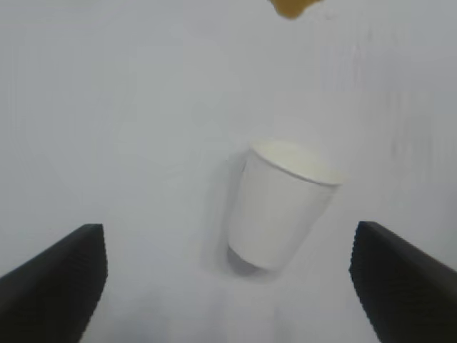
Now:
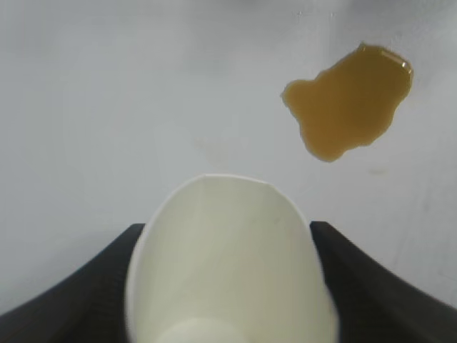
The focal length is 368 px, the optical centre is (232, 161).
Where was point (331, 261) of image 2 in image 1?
on the gripper
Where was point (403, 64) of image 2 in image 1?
out of view
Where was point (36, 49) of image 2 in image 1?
out of view
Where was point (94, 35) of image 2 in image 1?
out of view
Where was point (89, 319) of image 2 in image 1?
on the gripper
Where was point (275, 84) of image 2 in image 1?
out of view
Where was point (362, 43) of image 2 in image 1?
out of view
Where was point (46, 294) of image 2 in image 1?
on the gripper
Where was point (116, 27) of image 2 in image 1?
out of view
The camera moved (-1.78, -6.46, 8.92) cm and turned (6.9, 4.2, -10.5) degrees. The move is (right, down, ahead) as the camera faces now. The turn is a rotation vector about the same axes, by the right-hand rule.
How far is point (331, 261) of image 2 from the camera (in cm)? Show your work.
Match in image 1: it moves with the camera, so can't triangulate
Depth ~ 9.9 cm
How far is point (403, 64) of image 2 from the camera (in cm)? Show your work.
Match in image 1: out of view, so can't triangulate
Depth ~ 21.7 cm
